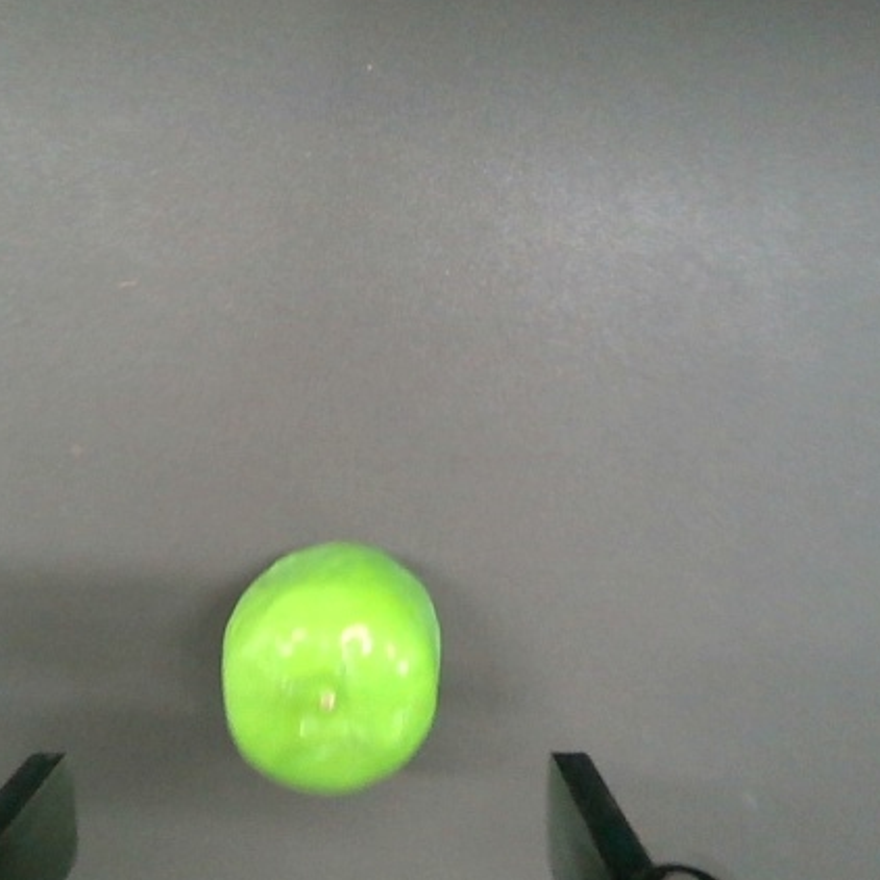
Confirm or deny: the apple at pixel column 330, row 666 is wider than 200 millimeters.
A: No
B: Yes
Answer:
A
